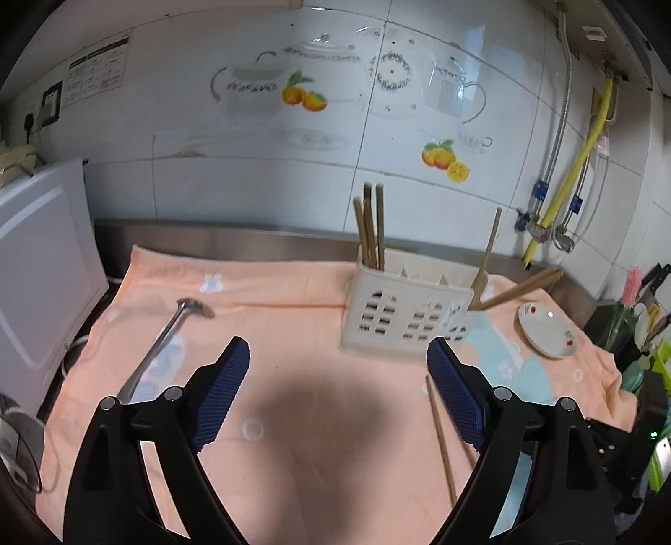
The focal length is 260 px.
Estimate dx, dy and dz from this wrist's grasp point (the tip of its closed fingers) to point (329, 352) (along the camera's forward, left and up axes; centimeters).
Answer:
(22.4, 1.2, -8.1)

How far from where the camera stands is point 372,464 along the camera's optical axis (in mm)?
223

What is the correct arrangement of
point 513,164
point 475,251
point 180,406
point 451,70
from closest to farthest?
point 180,406 → point 451,70 → point 513,164 → point 475,251

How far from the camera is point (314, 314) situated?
1.361ft

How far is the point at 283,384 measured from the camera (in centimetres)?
29.5

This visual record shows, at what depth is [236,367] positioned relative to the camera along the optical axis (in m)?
0.097

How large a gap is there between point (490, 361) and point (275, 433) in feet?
1.213

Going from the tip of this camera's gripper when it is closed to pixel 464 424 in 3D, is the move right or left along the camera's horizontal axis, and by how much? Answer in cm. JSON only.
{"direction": "right", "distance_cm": 4.5}

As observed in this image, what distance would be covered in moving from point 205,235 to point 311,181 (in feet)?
0.619

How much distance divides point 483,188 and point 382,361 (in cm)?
35.6

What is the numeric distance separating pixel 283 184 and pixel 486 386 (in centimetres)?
36.9

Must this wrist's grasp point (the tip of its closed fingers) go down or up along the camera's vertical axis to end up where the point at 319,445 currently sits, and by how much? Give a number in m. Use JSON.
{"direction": "down", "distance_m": 0.156}

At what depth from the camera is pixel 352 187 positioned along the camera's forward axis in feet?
1.273

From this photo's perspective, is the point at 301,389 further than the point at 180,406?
Yes

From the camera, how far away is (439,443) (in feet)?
0.816

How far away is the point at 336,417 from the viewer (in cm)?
27.0

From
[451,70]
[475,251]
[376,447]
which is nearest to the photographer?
[376,447]

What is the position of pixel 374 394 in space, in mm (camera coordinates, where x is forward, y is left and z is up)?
(307, -47, -160)

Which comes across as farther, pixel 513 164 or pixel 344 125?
pixel 513 164

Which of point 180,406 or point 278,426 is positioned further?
point 278,426

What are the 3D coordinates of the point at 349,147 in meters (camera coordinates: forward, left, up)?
(0.351, -0.016, 0.182)

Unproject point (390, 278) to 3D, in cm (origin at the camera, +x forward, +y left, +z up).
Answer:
(28.7, -5.9, -0.9)

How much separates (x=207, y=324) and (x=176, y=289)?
10.5cm

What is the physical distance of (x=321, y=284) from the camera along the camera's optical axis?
0.415m

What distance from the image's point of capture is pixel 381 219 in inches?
9.39

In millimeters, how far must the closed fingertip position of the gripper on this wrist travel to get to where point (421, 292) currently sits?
190

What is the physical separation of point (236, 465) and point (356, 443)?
13.5 centimetres
